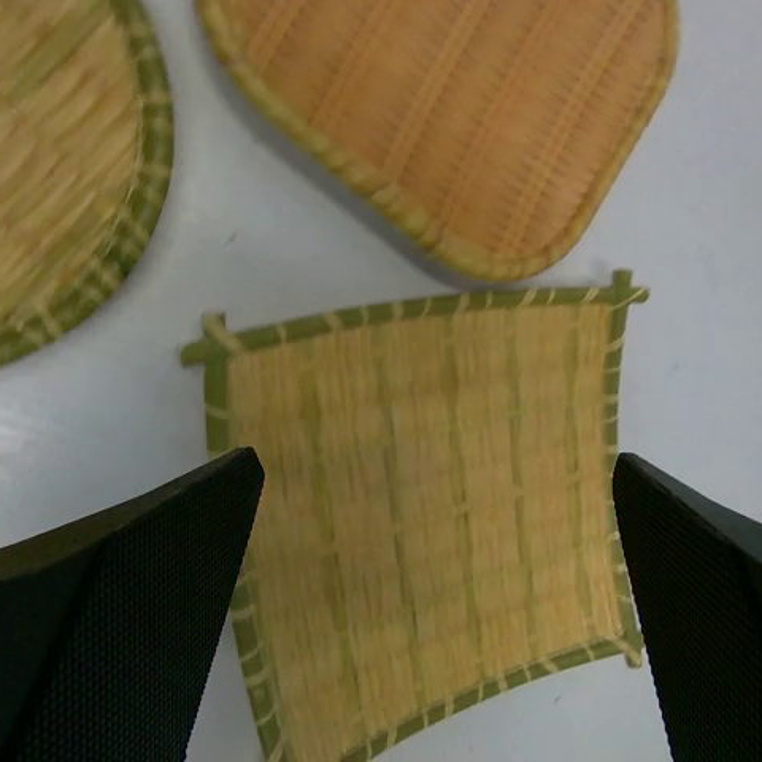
Query: If the gripper moves 110 mm in the direction it points, is it still short of the woven plate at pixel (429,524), or not?
Result: no
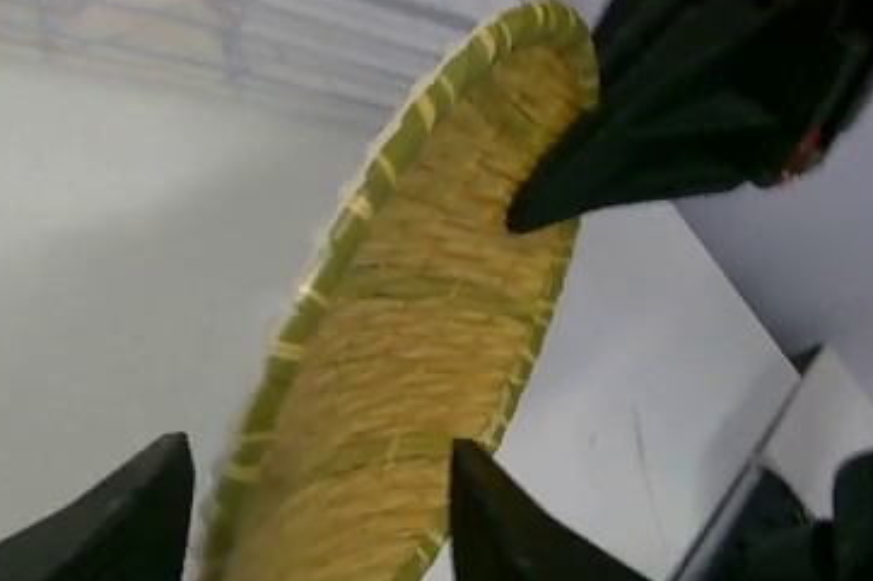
Query: If the gripper moves 40 mm in the direction it points, is it still short of the plate at pixel (418,362), or not?
Result: yes
